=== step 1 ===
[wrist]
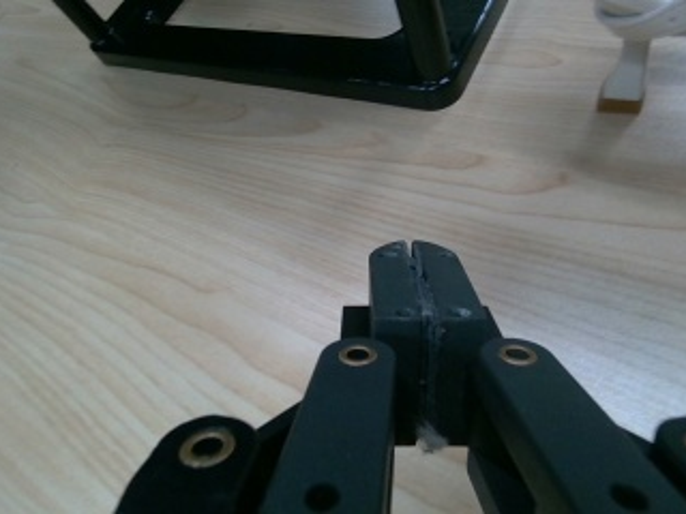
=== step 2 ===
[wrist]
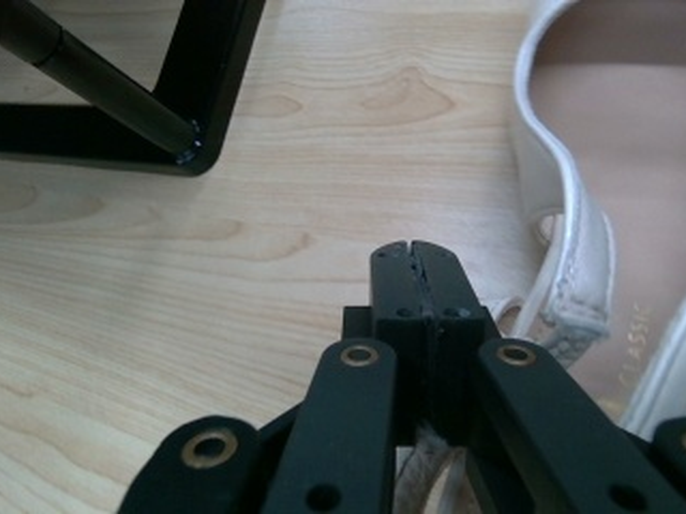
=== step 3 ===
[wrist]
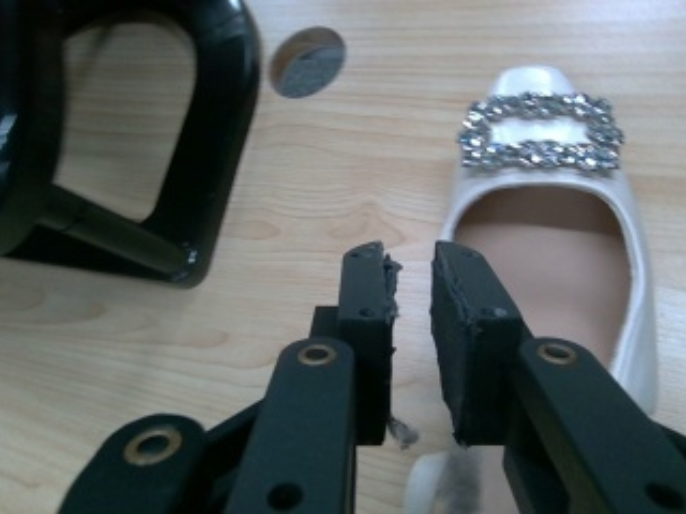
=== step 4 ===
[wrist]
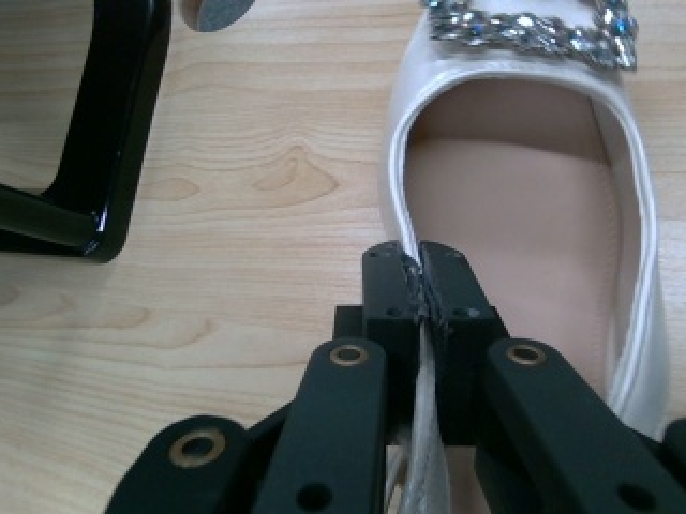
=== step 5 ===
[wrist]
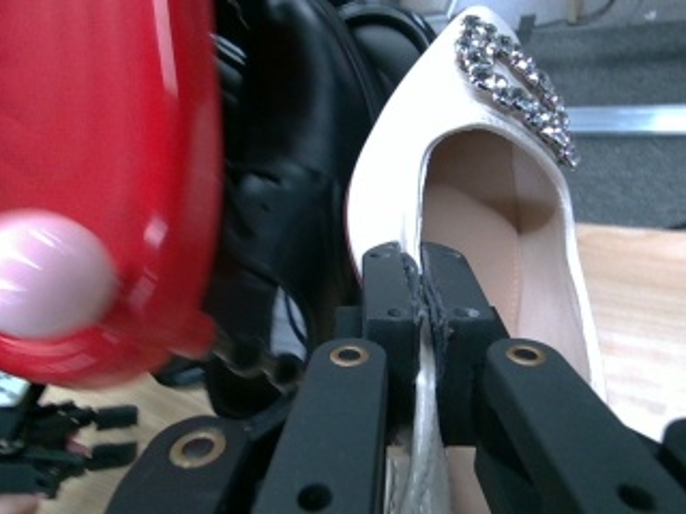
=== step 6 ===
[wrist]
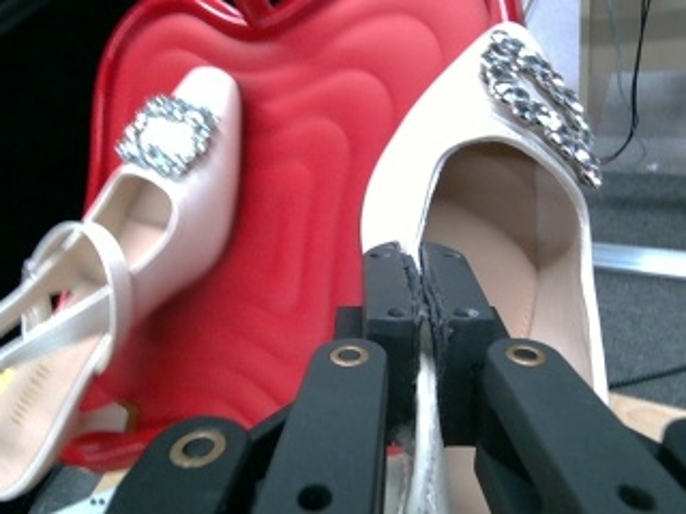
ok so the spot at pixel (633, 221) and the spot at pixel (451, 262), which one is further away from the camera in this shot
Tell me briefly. The spot at pixel (633, 221) lies farther out.
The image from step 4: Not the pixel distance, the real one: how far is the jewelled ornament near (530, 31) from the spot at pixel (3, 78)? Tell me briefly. Roughly 30.0 cm in a straight line.
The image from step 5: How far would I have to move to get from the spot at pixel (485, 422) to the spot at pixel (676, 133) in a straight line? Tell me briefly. Just about 131.6 cm.
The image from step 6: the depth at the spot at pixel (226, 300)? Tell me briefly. Close to 26.6 cm.
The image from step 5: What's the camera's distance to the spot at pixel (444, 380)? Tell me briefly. 8.1 cm.
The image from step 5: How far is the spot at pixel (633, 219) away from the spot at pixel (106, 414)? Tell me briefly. I get 109.3 cm.
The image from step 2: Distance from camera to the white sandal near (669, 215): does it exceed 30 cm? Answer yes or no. No
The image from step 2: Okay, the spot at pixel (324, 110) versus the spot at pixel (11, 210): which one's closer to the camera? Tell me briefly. The spot at pixel (324, 110), it seems.
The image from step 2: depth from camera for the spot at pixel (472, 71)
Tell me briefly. The spot at pixel (472, 71) sits about 17.8 cm away.
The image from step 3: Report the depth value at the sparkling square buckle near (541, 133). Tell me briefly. It's about 16.3 cm away.
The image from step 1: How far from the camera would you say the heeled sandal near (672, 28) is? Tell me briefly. Approximately 12.2 cm.
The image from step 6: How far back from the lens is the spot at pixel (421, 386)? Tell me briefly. It's 8.5 cm away.
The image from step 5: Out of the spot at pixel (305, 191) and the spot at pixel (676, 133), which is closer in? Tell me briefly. The nearer one is the spot at pixel (305, 191).
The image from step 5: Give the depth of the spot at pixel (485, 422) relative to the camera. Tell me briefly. Somewhere near 7.5 cm.
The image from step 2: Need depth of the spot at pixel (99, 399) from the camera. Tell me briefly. Looks like 20.8 cm.
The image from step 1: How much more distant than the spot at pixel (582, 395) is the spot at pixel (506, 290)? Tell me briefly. It's 9.8 cm deeper.
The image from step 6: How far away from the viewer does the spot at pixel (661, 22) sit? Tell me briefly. 115.2 cm from the camera.
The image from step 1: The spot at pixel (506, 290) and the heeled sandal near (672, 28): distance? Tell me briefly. The distance is about 9.0 cm.
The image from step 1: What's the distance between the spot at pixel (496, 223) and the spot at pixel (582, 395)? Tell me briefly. Around 11.8 cm, point to point.
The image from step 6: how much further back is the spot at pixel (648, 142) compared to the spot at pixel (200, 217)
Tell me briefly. My estimate is 124.6 cm.
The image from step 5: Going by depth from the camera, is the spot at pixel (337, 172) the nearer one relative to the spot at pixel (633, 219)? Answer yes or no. Yes
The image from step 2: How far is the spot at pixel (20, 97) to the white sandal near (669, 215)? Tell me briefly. Around 33.7 cm.
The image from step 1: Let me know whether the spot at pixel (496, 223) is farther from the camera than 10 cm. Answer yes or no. Yes
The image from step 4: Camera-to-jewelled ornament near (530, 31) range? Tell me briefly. Somewhere near 12.0 cm.
